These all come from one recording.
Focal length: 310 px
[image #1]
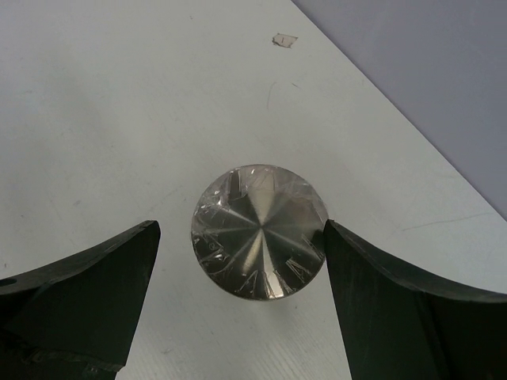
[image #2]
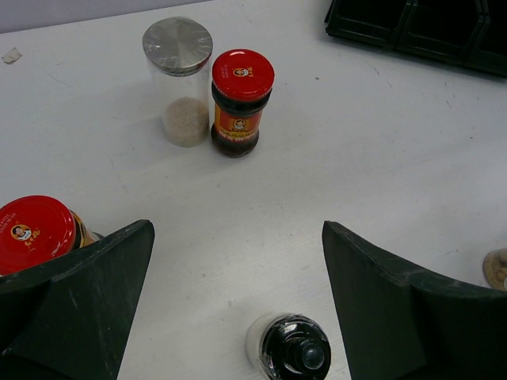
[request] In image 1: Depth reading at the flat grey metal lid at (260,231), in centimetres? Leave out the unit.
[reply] 14.5
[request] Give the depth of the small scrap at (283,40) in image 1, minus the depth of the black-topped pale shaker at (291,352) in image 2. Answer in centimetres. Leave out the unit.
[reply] 16.1
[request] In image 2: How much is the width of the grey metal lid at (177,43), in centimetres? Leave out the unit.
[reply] 6.6
